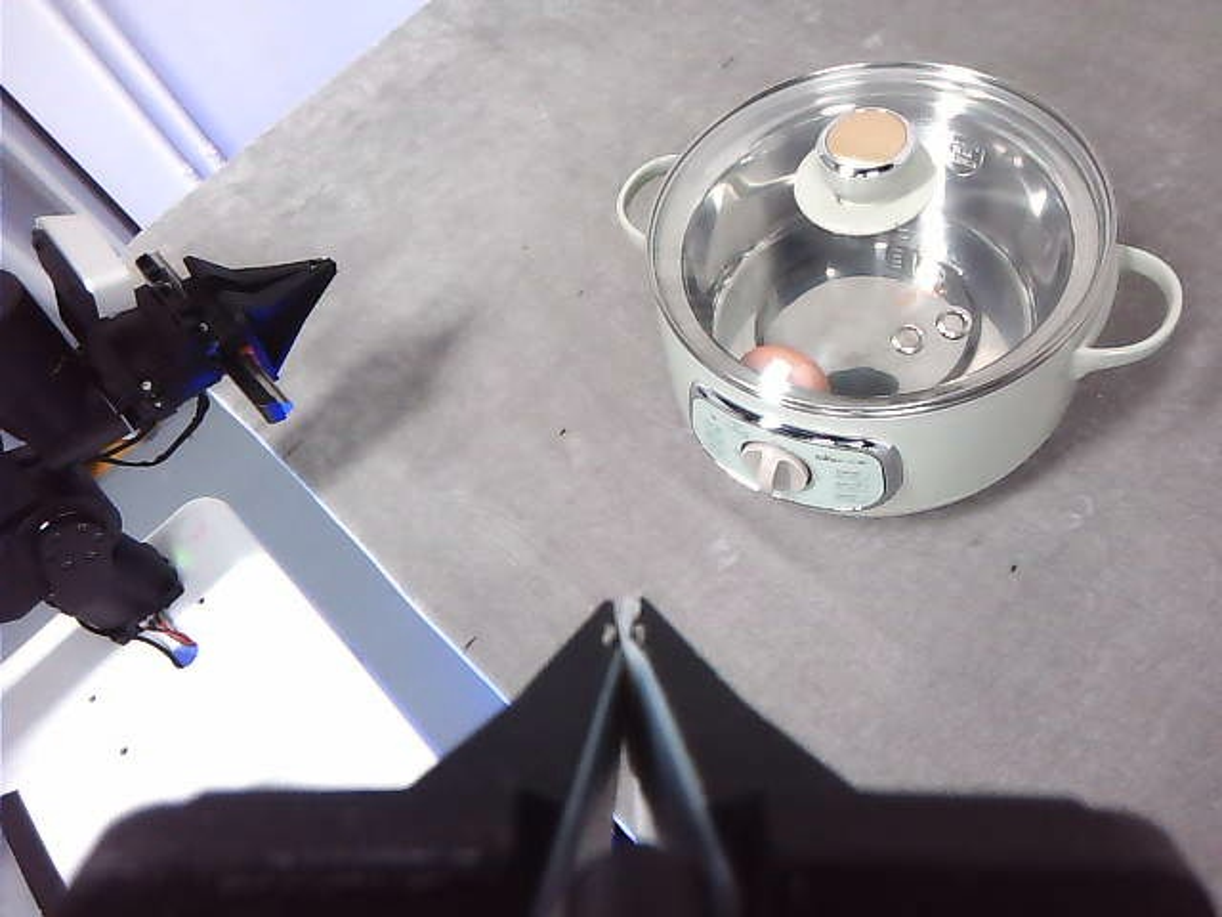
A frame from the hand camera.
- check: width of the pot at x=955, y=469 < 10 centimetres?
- No.
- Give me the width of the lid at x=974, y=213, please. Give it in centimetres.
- Somewhere near 23.8 centimetres.
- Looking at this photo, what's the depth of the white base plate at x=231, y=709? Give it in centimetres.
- About 55.3 centimetres from the camera.
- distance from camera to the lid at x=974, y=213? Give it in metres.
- About 0.515 metres from the camera.
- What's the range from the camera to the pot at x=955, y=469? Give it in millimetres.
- Approximately 451 millimetres.
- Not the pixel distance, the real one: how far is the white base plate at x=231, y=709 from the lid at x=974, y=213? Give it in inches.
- Roughly 21.8 inches.
